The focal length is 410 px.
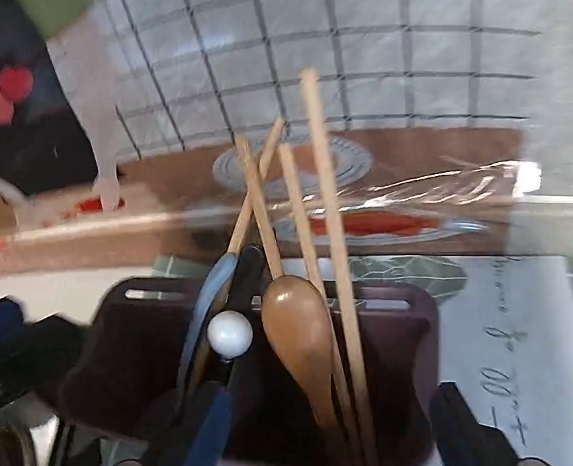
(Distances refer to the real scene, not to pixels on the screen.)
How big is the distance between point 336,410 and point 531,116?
0.224 metres

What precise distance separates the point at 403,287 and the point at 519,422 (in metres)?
0.136

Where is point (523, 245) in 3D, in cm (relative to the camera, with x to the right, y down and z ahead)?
(19.4, 0.6, 29.5)

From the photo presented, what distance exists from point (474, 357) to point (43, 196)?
416 millimetres

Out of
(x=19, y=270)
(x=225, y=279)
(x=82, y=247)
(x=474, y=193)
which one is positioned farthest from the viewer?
(x=19, y=270)

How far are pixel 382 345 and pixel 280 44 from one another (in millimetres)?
183

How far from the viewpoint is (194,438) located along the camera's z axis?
0.276ft

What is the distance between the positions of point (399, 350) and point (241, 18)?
8.13 inches

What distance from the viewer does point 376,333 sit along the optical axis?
18.8 cm

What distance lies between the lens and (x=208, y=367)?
211 mm

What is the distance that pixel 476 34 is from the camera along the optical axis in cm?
20.1

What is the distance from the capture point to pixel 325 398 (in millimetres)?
184

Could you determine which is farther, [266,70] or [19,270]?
[19,270]

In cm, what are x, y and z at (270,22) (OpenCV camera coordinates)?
(-1.2, -12.6, 22.0)

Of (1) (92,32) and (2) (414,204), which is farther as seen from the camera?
(2) (414,204)

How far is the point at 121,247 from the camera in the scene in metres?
0.385

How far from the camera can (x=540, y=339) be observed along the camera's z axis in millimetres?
246

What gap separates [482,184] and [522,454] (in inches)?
7.55

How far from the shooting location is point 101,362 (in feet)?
0.692

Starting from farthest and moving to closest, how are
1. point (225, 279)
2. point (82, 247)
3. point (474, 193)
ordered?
1. point (82, 247)
2. point (474, 193)
3. point (225, 279)

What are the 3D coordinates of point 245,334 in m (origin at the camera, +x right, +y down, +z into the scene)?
(-0.020, 0.048, 0.189)

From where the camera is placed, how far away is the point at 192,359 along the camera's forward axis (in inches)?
8.31

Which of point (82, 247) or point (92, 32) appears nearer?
point (92, 32)
